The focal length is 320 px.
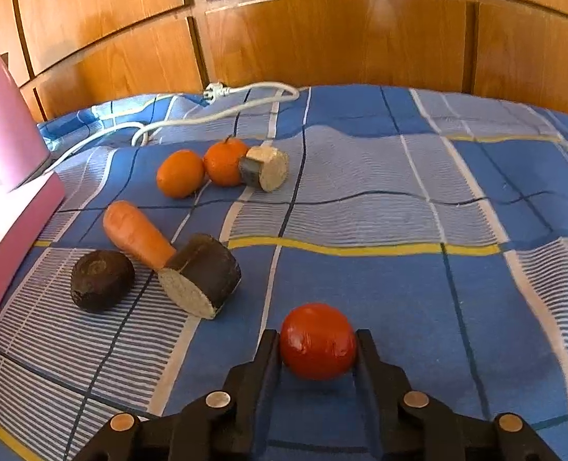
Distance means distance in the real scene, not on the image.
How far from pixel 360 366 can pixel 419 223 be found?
0.115 m

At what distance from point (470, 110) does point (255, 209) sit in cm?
28.8

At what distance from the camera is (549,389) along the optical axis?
0.264ft

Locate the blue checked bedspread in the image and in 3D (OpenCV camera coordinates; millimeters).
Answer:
(479, 223), at (120, -6, 172)

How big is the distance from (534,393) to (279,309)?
12.0 cm

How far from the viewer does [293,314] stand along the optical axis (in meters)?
0.113

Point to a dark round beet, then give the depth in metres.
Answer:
(103, 280), 0.156 metres

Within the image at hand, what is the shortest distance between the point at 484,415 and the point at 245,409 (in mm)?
85

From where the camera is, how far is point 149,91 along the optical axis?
451 mm

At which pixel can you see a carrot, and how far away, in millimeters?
(136, 236), 177 millimeters

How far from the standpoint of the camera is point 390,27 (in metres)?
0.350

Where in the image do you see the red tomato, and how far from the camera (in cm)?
(319, 341), 10.1 cm

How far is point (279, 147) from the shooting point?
28.2cm

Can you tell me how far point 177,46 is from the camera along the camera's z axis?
0.403 m

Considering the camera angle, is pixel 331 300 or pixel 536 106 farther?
pixel 536 106

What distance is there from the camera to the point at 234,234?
0.653 feet

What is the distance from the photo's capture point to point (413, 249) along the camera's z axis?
165 millimetres

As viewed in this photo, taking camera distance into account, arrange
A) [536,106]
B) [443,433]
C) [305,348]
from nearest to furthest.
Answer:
[443,433]
[305,348]
[536,106]

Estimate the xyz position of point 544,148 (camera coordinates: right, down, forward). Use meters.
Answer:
(0.250, -0.087, 0.229)

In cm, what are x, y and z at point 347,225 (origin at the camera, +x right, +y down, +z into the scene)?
(3.8, -0.3, 18.9)

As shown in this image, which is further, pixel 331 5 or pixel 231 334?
pixel 331 5
